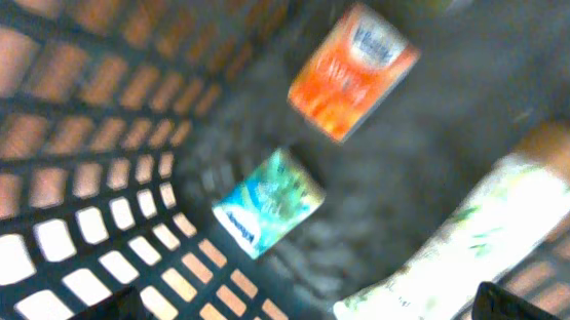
The horizontal and vertical correction to target the orange box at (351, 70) is twenty-seven millimetres to the right and forty-four millimetres up.
The left/right gap between the gripper fingers and the long white pack at (464, 257) measures ninety-seven millimetres to the right.
To bring the tool in line with the small blue pack at (270, 200), nudge it left.
The axial distance from the jaws to the long white pack at (464, 257) is ninety-seven millimetres.
The approach depth from the fingertips to the small blue pack at (270, 200) is about one hundred forty-three millimetres.
